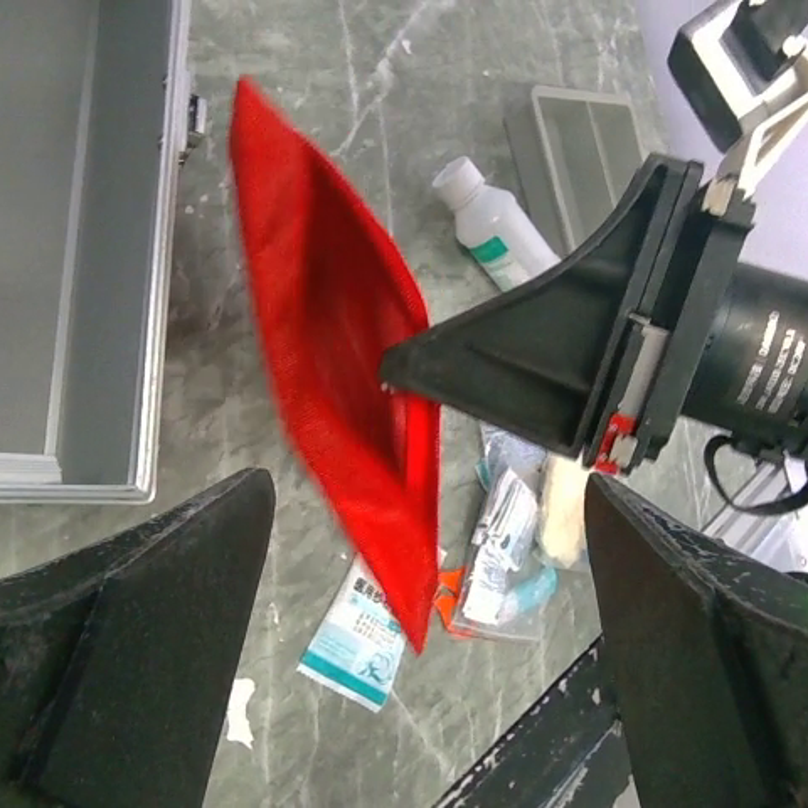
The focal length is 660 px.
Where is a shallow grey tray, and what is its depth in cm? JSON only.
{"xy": [53, 101], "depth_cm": 28.9}
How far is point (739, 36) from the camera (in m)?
0.205
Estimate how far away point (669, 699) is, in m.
0.092
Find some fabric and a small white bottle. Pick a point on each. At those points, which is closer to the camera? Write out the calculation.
Fabric: pixel (337, 295), depth: about 23.0 cm
Small white bottle: pixel (494, 228), depth: about 42.3 cm
Comparison: 23.0 < 42.3
Closer: fabric
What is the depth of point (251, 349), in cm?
34.2
